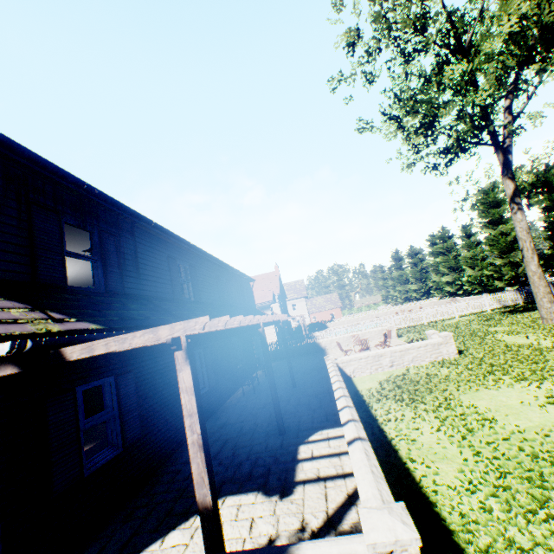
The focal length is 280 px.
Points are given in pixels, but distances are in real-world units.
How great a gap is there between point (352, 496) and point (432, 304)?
50.0m

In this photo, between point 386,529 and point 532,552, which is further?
point 532,552

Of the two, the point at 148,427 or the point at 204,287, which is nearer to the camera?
the point at 148,427

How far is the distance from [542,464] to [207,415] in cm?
922

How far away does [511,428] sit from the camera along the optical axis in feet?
19.6

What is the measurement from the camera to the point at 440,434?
6.29m

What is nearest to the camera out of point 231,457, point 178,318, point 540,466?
point 540,466

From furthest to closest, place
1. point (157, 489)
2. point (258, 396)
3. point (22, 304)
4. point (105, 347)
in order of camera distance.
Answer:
point (258, 396) > point (157, 489) > point (22, 304) > point (105, 347)

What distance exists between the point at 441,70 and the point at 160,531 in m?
21.2

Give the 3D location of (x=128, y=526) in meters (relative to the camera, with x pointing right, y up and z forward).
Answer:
(-2.64, -4.44, 4.92)

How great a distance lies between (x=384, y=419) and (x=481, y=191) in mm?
37158

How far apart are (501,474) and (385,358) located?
7.23 m

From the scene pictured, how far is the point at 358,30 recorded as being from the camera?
13086 mm

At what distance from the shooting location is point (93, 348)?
3.38 m

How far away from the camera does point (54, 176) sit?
5633 millimetres

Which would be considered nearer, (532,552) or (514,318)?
(532,552)

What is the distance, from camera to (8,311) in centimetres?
365

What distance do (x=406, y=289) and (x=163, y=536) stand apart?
66816 mm

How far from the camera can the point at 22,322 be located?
3.55m

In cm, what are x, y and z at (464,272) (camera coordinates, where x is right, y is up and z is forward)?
(2825, 72, 4175)

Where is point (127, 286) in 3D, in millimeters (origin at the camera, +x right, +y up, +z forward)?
(-4026, -245, 7469)

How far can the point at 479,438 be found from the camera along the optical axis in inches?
230

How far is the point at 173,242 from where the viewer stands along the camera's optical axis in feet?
35.1
